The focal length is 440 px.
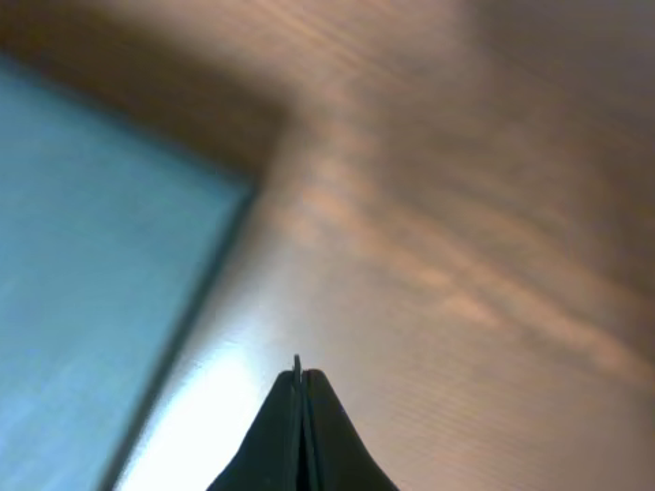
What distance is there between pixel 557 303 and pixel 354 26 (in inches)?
6.58

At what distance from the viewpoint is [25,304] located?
123 mm

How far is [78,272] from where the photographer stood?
4.86 inches

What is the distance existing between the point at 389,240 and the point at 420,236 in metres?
0.01

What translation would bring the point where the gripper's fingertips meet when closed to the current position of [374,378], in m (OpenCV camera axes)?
(0.030, 0.032, 0.127)

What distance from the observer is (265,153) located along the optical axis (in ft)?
0.68

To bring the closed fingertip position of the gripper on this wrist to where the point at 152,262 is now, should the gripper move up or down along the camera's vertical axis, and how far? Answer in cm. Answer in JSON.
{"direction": "up", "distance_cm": 2.9}

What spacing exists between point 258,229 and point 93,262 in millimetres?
94

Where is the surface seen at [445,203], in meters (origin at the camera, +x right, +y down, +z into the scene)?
(0.056, -0.020, 0.218)

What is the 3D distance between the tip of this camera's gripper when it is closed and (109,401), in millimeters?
68

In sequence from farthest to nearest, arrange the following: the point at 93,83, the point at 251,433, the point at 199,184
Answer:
the point at 93,83 → the point at 199,184 → the point at 251,433

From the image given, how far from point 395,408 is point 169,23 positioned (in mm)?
214

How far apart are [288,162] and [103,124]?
99 mm

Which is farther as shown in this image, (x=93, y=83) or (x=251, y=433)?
(x=93, y=83)

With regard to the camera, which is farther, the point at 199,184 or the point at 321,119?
the point at 321,119

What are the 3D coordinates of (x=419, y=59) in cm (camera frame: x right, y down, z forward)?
(4.3, -8.8, 21.0)

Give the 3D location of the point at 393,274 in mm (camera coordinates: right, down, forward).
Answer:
(32, 14, 218)

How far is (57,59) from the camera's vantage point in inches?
7.63

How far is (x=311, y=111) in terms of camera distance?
0.21 meters

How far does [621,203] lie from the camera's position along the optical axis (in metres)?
0.23

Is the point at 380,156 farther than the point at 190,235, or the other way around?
the point at 380,156

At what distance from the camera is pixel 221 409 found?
21.6 cm

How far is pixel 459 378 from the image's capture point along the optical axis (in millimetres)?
226

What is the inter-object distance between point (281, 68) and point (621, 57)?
16.3 cm

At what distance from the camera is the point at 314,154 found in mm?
209

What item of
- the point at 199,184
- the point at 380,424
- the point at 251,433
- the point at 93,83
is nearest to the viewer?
the point at 251,433

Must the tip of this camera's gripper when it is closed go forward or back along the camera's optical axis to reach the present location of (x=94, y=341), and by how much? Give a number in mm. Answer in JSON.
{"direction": "forward", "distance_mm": 31}
